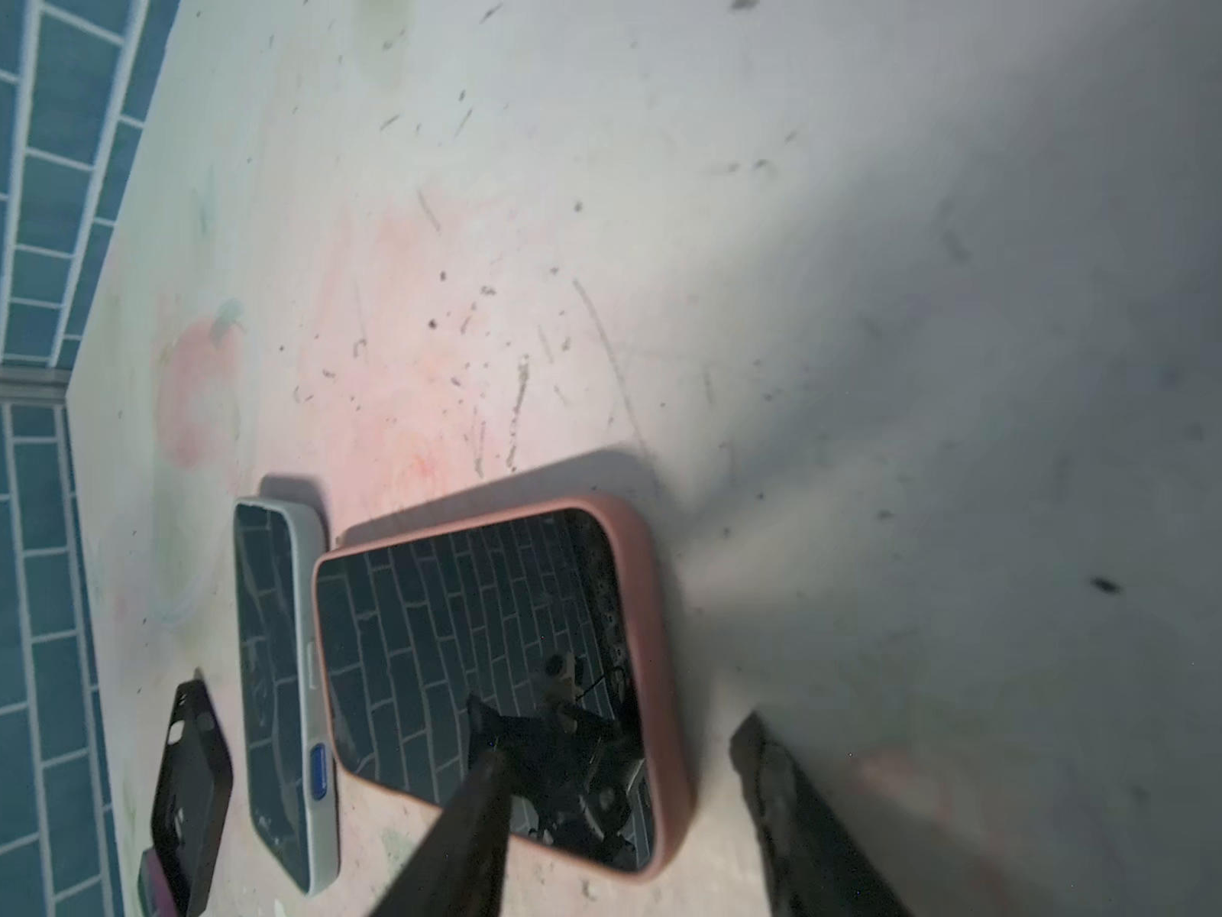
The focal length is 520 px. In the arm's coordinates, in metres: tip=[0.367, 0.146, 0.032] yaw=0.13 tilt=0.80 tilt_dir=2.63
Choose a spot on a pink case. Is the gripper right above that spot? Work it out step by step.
Pink case: at (493, 682)
Where the gripper would land: (647, 753)
Gap right in the image ≈ -0.048 m
Gap up in the image ≈ 0.002 m
Image right, in the arm's axes = (cos(yaw), sin(yaw)) = (cos(0.13), sin(0.13)) = (0.992, 0.130)
Image up, in the arm's axes = (-sin(yaw), cos(yaw)) = (-0.130, 0.992)
Move = gap right · image right + gap up · image up = -0.048 · (0.992, 0.130) + 0.002 · (-0.130, 0.992) = (-0.048, -0.004) m
Goal = tip + move = (0.367, 0.146) + (-0.048, -0.004) = (0.319, 0.142) m
Distance to move = √((-0.048)² + (-0.004)²) = 0.048 m
Lined up (within 0.02 m)? 0.048 ≥ 0.02, so no
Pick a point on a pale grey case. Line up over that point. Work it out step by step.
Pale grey case: at (279, 697)
Where the gripper would land: (647, 753)
Gap right in the image ≈ -0.185 m
Gap up in the image ≈ -0.035 m (measured parallel to the ground, though from here the point appears above the landing spot)
Image right, in the arm's axes = (cos(yaw), sin(yaw)) = (cos(0.13), sin(0.13)) = (0.992, 0.130)
Image up, in the arm's axes = (-sin(yaw), cos(yaw)) = (-0.130, 0.992)
Move = gap right · image right + gap up · image up = -0.185 · (0.992, 0.130) + (-0.035) · (-0.130, 0.992) = (-0.179, -0.059) m
Goal = tip + move = (0.367, 0.146) + (-0.179, -0.059) = (0.188, 0.087) m
Distance to move = √((-0.179)² + (-0.059)²) = 0.188 m
Lined up before moving (within 0.02 m)? 0.188 ≥ 0.02, so no
